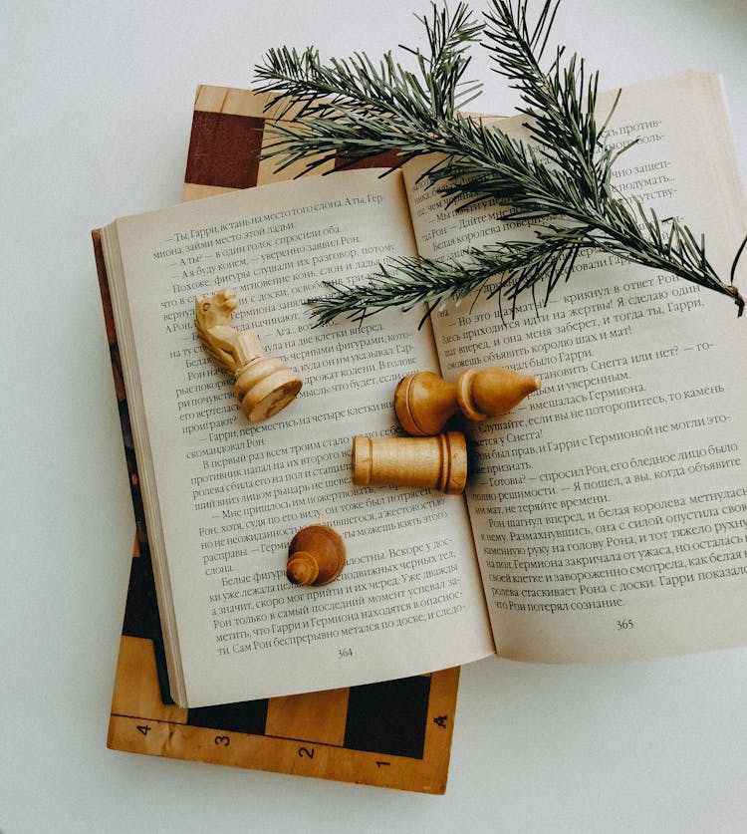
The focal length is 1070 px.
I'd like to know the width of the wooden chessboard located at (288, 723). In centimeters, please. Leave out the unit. 14.0
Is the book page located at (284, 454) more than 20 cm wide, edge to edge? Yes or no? No.
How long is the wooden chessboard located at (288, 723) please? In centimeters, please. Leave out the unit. 28.7
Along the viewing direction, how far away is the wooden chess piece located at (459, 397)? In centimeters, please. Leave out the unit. 40.6
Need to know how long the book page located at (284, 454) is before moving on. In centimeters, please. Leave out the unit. 20.0
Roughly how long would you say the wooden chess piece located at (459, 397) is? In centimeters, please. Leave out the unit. 5.7
